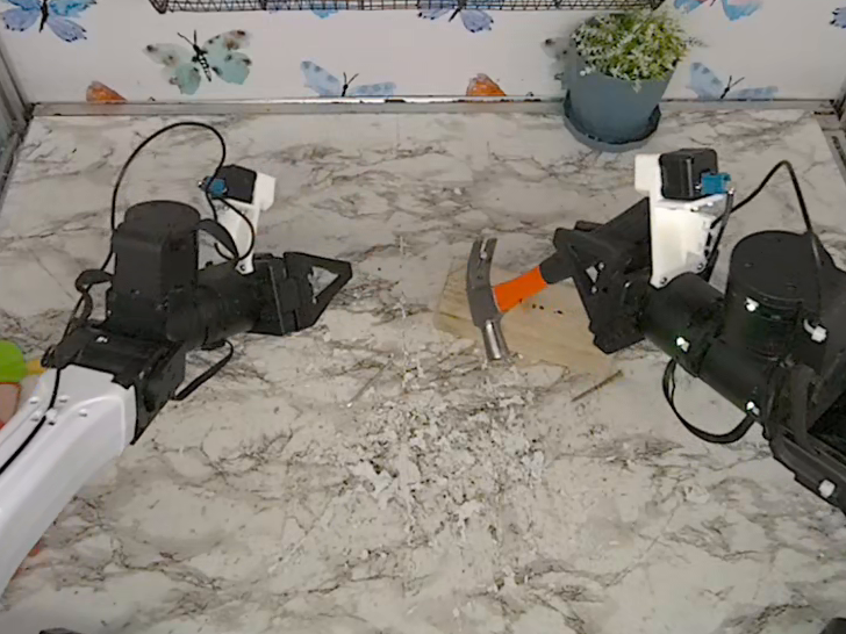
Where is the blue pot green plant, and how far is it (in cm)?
(615, 66), 109.9 cm
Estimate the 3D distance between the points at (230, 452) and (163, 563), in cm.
12.4
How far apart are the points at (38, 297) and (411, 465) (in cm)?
48.8
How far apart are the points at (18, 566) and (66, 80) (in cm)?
87.9
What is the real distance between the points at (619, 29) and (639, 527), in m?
0.59
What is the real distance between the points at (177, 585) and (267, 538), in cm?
9.4
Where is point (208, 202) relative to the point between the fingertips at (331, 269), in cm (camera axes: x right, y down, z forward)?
-9.7, -6.5, -9.3
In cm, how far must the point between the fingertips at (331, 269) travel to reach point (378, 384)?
20.3
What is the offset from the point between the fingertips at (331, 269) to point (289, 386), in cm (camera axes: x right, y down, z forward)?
-5.6, 14.1, 14.0
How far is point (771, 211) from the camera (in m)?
1.12
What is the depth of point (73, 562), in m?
0.85
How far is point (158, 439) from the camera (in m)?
0.93
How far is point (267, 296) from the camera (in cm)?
73.3
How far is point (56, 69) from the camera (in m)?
1.22
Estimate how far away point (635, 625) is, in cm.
81.6
